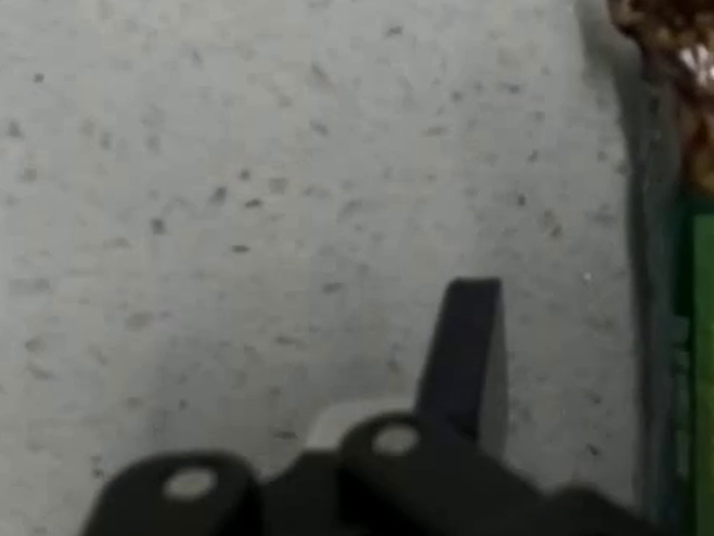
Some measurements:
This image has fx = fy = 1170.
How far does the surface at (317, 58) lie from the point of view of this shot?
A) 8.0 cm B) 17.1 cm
B
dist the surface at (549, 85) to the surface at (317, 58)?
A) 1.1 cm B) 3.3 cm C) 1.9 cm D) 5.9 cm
B
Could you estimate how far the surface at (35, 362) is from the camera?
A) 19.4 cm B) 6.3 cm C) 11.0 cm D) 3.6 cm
A
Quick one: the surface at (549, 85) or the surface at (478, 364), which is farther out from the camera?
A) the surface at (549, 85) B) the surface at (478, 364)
A
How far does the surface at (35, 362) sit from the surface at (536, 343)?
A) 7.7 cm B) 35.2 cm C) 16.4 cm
A
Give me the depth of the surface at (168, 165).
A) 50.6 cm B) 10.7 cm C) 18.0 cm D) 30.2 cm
C
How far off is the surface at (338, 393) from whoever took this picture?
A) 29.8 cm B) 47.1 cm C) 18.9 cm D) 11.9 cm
C
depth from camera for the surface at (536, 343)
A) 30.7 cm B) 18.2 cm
B
